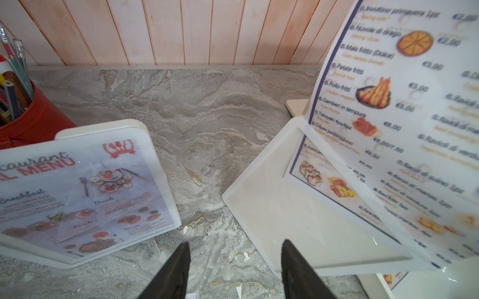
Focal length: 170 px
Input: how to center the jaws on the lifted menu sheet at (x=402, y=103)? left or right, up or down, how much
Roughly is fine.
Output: 11 cm to the right; 7 cm up
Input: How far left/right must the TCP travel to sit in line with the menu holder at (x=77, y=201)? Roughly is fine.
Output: 15 cm to the left
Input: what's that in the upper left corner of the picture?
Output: it's a red container with pens or similar sticks in it.
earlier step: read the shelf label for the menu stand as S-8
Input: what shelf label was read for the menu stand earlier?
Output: it was S-8
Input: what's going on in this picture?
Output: a gripper is over a grey marble-look counter with printed food menus, white holders and a red container of pens or similar sticks around it.
